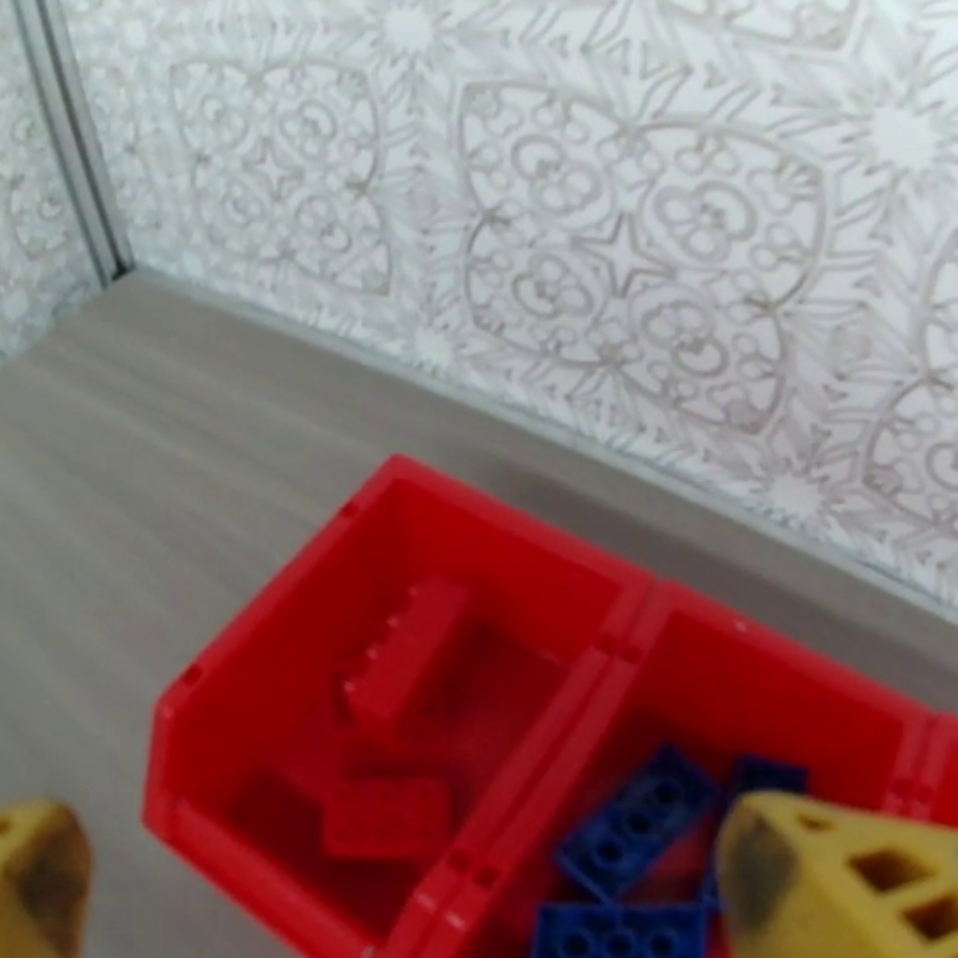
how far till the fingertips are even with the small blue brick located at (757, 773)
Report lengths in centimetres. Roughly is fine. Approx. 12 cm.
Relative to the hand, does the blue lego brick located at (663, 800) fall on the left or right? Right.
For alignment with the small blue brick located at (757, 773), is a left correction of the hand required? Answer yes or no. No.
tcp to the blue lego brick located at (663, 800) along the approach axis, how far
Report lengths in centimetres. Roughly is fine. Approx. 11 cm.
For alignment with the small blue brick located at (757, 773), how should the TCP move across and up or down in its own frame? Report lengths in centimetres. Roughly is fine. Right by 14 cm / down by 13 cm.
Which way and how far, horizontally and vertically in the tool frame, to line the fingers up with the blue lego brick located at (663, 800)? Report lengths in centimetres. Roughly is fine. Right by 10 cm / down by 14 cm.
